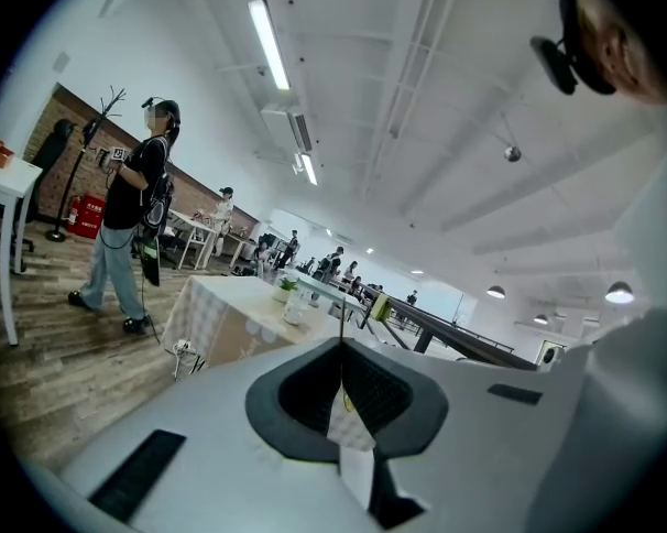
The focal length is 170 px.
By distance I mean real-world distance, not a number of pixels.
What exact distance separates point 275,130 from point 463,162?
9.882ft

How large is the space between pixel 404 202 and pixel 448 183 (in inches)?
50.21

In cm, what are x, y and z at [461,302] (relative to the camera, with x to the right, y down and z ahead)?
(365.9, 106.1, 402.5)

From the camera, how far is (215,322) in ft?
1.77

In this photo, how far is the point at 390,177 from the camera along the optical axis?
121.91 inches

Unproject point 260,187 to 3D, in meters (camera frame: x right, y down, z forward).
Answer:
(-1.857, -1.980, 3.739)

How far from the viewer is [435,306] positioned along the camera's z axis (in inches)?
164.73

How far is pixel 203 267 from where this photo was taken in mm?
2464

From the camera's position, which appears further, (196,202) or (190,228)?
(196,202)

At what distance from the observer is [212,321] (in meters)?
0.54

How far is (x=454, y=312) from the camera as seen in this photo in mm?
4074

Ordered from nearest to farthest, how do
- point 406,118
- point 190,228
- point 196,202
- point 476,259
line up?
point 406,118
point 190,228
point 196,202
point 476,259

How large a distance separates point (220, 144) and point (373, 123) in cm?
258.2

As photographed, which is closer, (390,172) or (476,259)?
(390,172)

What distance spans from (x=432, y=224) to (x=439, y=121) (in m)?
2.89

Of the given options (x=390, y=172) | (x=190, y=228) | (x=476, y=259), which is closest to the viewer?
(x=190, y=228)

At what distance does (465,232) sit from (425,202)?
149.9 cm

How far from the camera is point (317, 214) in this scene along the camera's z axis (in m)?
4.52

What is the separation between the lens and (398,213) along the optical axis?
4.15 m

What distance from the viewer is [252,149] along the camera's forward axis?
2815 millimetres

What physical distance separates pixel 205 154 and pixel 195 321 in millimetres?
2963

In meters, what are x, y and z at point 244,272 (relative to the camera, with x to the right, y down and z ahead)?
(-1.911, 0.143, 3.340)
